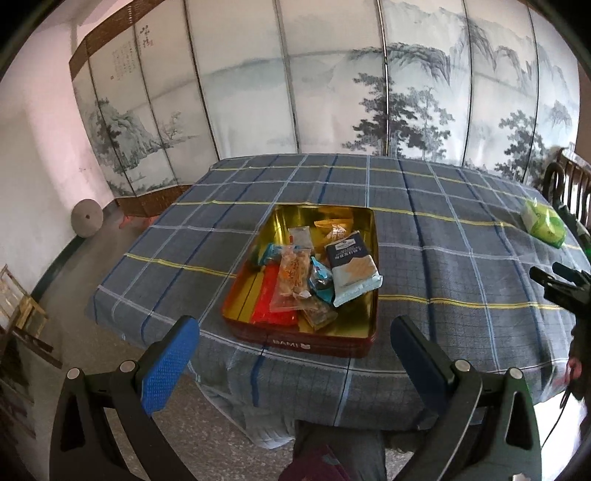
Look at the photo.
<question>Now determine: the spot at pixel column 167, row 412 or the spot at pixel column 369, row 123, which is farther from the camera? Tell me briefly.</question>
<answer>Probably the spot at pixel column 369, row 123.</answer>
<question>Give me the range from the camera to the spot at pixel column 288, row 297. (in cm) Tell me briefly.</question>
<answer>Its depth is about 26.9 centimetres.</answer>
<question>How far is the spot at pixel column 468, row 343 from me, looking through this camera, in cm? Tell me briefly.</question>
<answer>Somewhere near 21.2 centimetres.</answer>
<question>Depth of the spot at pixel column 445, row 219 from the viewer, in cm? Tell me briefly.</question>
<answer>40.1 centimetres.</answer>
